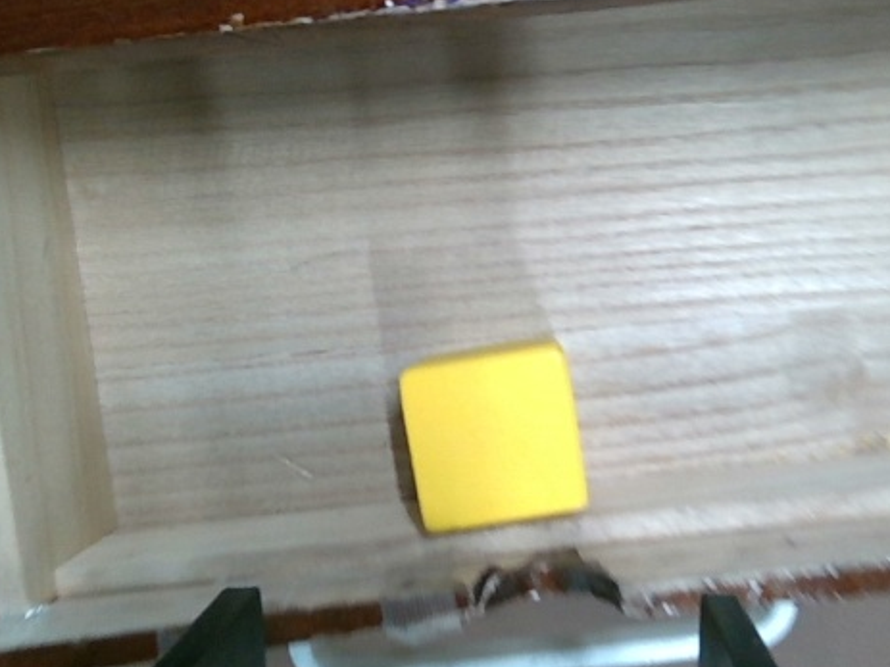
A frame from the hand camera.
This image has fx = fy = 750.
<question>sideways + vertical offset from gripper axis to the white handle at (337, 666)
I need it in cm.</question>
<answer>left 5.2; down 5.1</answer>
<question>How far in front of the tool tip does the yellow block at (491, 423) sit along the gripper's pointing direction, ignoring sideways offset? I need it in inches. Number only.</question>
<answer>2.2</answer>
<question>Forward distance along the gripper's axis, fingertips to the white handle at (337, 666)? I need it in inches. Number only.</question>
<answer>2.6</answer>
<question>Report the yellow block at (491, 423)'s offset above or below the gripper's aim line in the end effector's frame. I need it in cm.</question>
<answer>up 2.9</answer>
